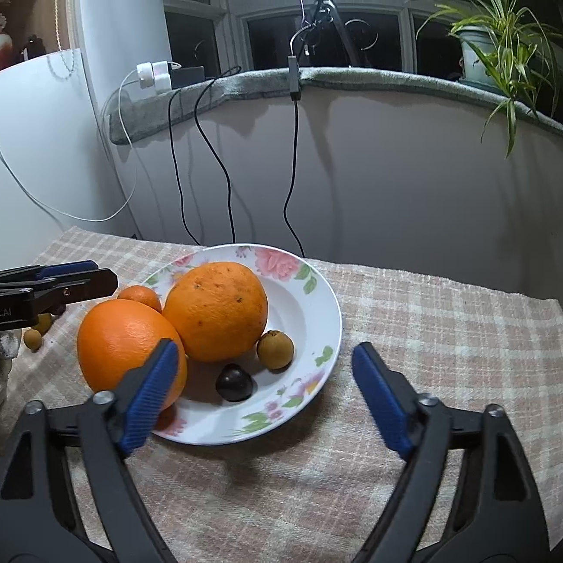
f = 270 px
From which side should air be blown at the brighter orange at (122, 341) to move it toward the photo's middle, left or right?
left

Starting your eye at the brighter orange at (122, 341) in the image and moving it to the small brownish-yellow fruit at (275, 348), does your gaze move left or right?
right

